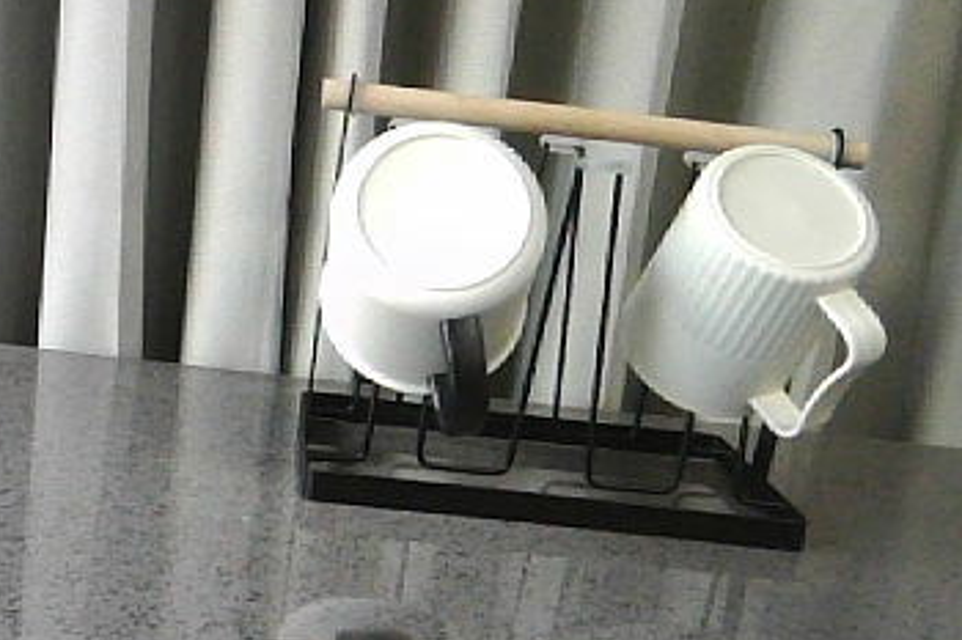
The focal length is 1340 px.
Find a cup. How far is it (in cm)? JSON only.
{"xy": [770, 243], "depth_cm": 53.9}
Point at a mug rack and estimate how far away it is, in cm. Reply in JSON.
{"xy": [661, 476], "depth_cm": 66.6}
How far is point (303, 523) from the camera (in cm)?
56.1
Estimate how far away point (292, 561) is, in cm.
51.9
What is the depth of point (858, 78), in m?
0.733
